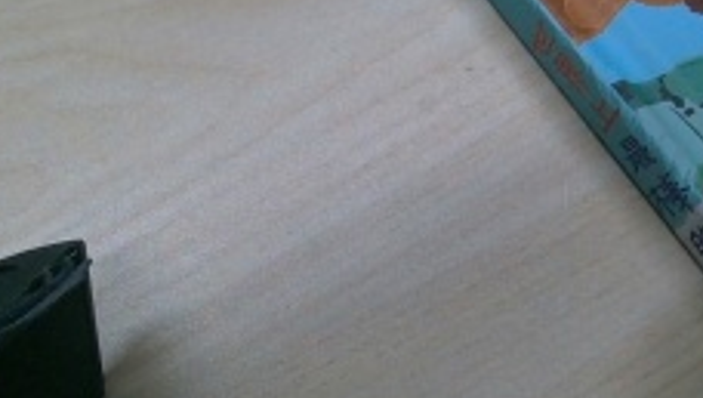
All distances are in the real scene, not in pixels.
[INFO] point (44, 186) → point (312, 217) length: 47 millimeters
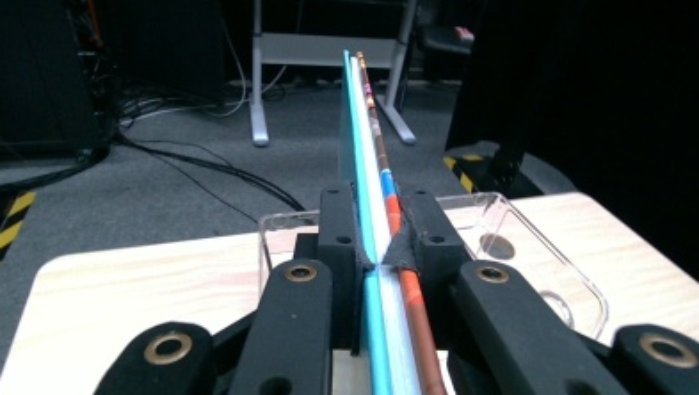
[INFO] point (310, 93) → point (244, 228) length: 1213 millimeters
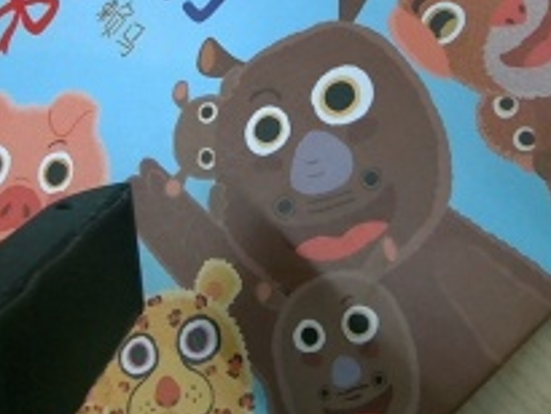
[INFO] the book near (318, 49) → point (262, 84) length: 14 millimeters
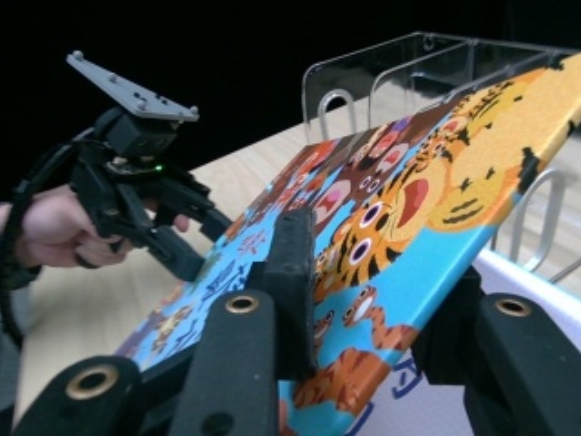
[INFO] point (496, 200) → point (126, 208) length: 264 millimeters
